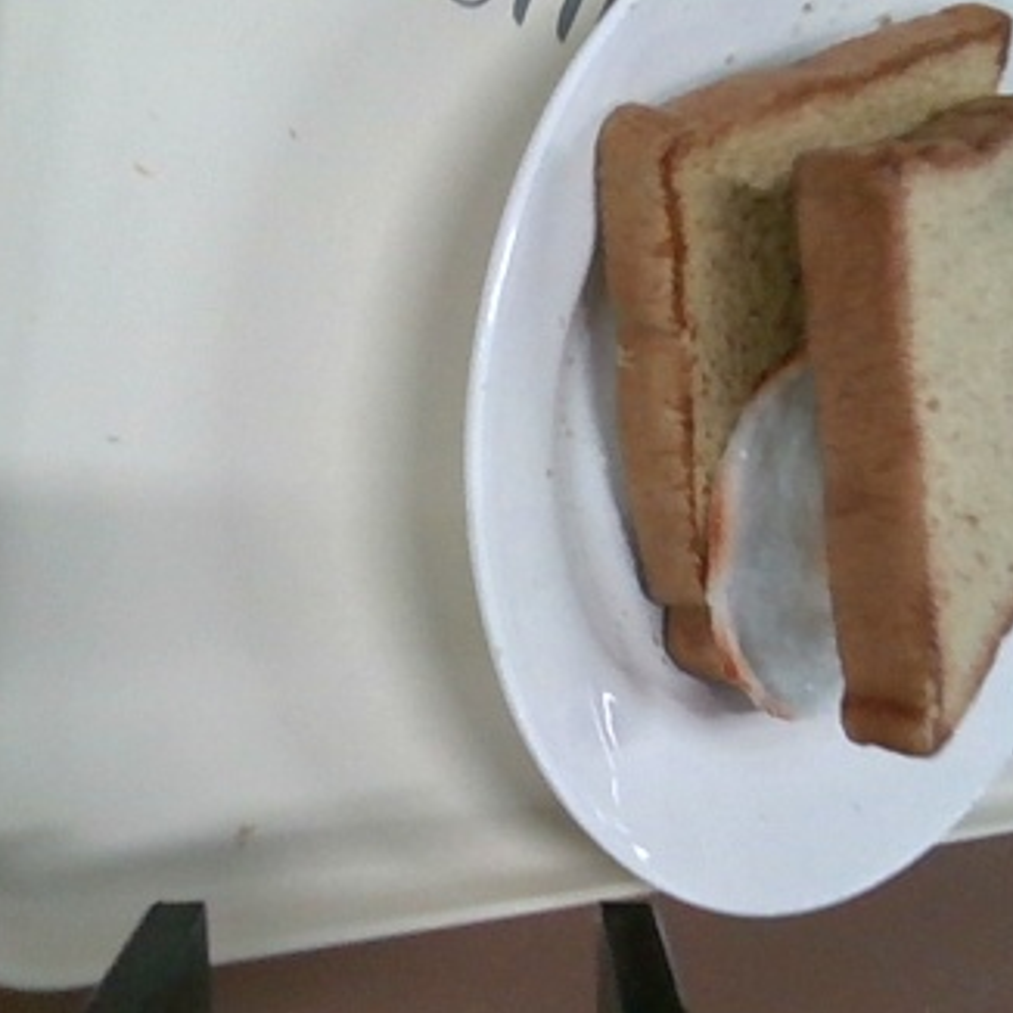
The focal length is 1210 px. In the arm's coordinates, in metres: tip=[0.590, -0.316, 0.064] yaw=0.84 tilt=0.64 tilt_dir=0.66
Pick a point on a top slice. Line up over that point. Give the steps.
Top slice: pixel (971, 408)
Going straight down, the gripper lands at: (203, 799)
Offset right in the picture ≈ 0.135 m
Offset up in the picture ≈ 0.065 m
Picture right, in the arm's axes = (cos(yaw), sin(yaw)) = (cos(0.84), sin(0.84)) = (0.667, 0.745)
Picture up, in the arm's axes = (-sin(yaw), cos(yaw)) = (-0.745, 0.667)
Move = offset right * picture right + offset up * picture up = 0.135 * (0.667, 0.745) + 0.065 * (-0.745, 0.667) = (0.042, 0.144) m
New position = tip + move = (0.590, -0.316) + (0.042, 0.144) = (0.632, -0.172) m
Length of the move = sqrt(0.042^2 + 0.144^2) = 0.150 m
Lined up already (within 0.02 m)? 0.150 >= 0.02, so no
